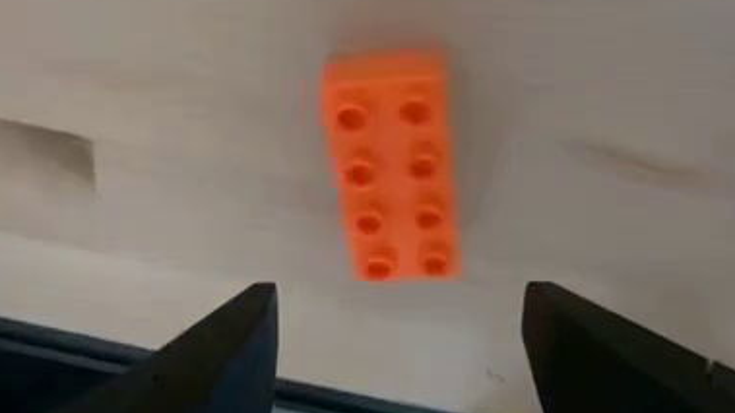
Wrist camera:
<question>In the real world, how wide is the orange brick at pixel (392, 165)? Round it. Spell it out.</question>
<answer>three centimetres</answer>
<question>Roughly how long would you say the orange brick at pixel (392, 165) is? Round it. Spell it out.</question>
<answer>six centimetres</answer>
